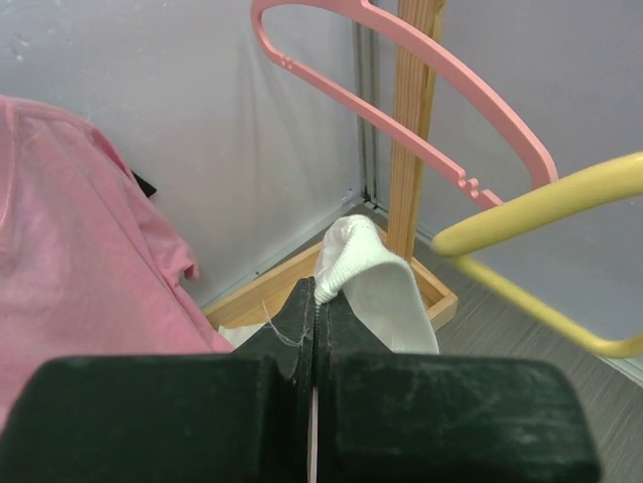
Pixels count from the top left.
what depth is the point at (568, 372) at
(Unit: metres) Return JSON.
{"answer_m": 0.561}
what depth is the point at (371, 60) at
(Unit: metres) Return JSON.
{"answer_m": 0.661}
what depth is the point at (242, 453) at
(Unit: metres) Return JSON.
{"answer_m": 0.030}
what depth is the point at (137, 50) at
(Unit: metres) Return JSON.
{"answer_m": 0.444}
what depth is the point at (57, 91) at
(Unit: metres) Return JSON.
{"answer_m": 0.414}
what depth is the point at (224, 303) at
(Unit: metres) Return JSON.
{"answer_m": 0.654}
